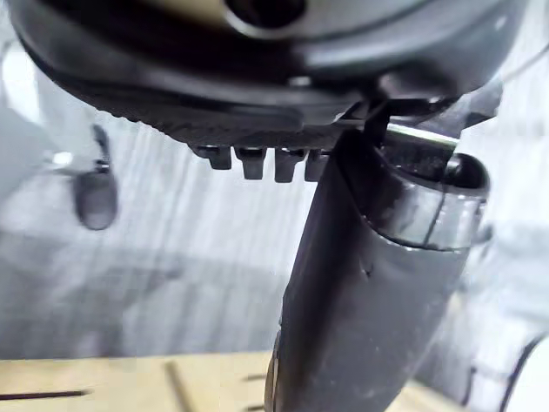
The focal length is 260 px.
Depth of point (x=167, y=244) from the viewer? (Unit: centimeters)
61.6cm
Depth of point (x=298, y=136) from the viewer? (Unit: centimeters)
7.4cm
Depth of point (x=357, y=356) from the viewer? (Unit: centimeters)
5.8cm
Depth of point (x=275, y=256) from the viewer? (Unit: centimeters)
74.3cm
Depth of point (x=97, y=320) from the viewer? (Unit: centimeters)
55.3cm
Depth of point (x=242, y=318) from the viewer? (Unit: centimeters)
69.6cm
